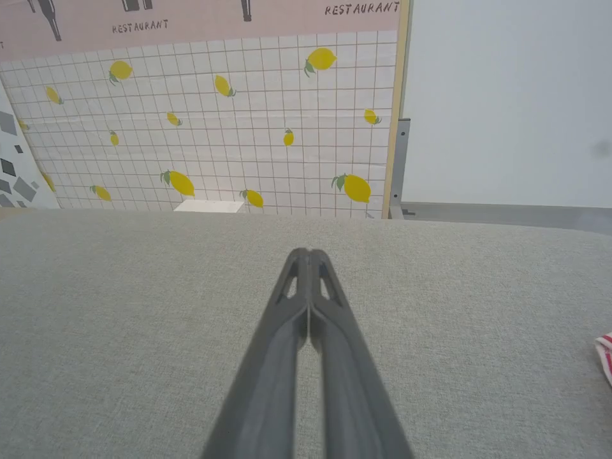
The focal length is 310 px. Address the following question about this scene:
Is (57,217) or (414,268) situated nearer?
(414,268)

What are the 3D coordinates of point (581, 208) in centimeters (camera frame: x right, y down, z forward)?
(94.3, -7.3, 107.5)

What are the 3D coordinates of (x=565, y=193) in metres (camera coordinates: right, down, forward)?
(0.873, -0.121, 1.059)

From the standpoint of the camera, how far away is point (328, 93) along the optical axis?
0.853m

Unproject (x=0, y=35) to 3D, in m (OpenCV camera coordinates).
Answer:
(-0.954, -0.609, 0.909)

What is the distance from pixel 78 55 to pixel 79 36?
0.055m

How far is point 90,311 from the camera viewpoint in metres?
0.317

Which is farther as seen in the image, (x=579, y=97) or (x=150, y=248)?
(x=579, y=97)

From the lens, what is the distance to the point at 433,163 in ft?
3.554

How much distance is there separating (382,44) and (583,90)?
0.633m

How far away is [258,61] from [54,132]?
79.3 cm

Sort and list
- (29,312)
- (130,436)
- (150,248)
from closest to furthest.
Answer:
(130,436) < (29,312) < (150,248)

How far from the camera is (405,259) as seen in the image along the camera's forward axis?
0.380 m

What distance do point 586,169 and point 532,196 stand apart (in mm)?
167

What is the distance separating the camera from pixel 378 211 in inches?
38.92

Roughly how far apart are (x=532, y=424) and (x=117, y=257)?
1.487 ft

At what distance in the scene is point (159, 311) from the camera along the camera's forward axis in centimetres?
31.3

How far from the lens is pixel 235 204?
1048 millimetres

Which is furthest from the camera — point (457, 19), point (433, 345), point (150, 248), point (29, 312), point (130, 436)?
point (457, 19)

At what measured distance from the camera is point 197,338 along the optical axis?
0.283m

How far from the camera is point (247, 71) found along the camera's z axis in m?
0.858

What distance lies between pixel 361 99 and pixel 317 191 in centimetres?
30.0

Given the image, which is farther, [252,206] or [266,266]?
[252,206]
